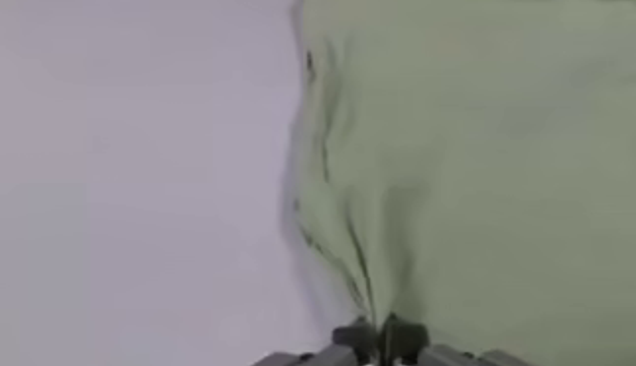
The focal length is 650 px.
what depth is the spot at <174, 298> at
About 10.7 in.
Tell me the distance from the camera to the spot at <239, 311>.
It's 10.5 in away.
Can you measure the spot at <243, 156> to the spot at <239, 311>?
Somewhere around 4.3 in.
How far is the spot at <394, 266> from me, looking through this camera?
I'd estimate 11.1 in.
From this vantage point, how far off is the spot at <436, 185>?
About 12.9 in.
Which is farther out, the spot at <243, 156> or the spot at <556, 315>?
The spot at <243, 156>.
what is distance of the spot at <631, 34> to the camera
Around 19.7 in.
